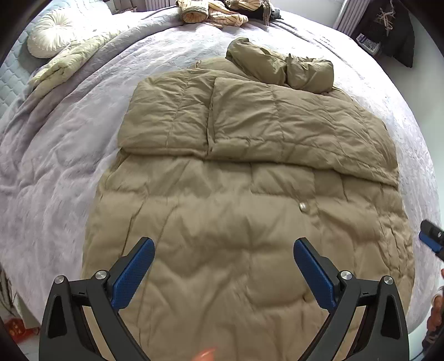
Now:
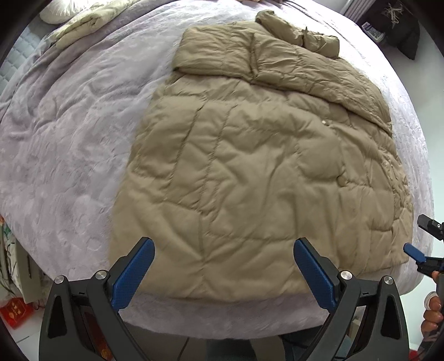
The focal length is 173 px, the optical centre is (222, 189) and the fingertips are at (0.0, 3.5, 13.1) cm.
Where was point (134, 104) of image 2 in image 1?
[88, 188]
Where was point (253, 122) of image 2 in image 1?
[191, 239]
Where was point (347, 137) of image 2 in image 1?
[335, 222]
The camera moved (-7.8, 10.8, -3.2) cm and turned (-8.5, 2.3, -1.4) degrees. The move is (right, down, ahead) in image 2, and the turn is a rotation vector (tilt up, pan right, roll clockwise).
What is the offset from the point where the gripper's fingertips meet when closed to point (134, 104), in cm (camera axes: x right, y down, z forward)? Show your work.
In image 1: (88, 188)
Lens distortion: too large to triangulate
Estimated depth ≈ 23.6 cm
Right of the camera ≈ -14.9 cm
Down from the camera ≈ -14.3 cm
From the fingertips = (right, down, depth) - fingertips = (-14.9, -14.3, 23.6) - (0.0, 3.5, 13.1) = (-14.9, -17.8, 10.5) cm
Is that point where the fingertips would close? no
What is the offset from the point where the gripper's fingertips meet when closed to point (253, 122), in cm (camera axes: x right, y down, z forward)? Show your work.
In image 1: (191, 239)
Lens distortion: small
Corrected for the turn = (191, 239) rotated by (8.5, -2.3, 1.4) degrees = (184, 212)
Parallax in y = 212 - 122 = 90 px
Pixels from centre = 212 - 189 = 23 px
Depth = (focal length * move down - pixels from centre * move ahead) / parallax = (173 * 10.8 - 23 * (-3.2)) / 90 = (1868.4 - (-73.6)) / 90 = 1942 / 90 = 21.6 cm
Right of the camera ≈ 4.1 cm
Down from the camera ≈ -8.9 cm
From the fingertips = (right, down, depth) - fingertips = (4.1, -8.9, 21.6) - (0.0, 3.5, 13.1) = (4.1, -12.4, 8.5) cm
Is that point where the fingertips would close? no
